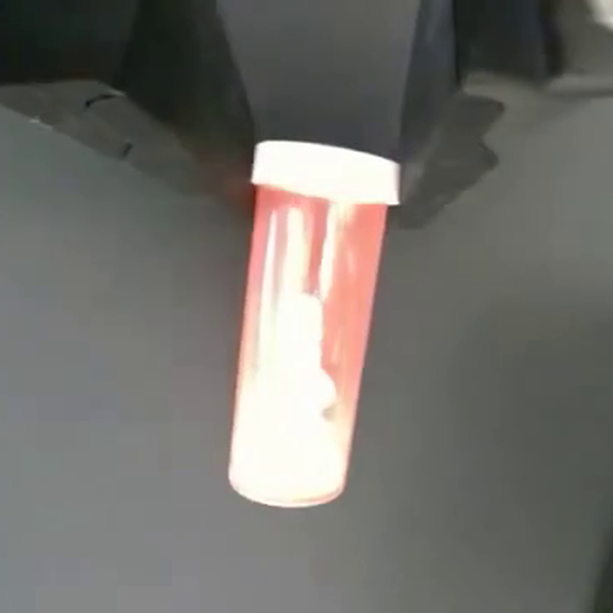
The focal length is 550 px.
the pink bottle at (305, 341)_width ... 2.4cm
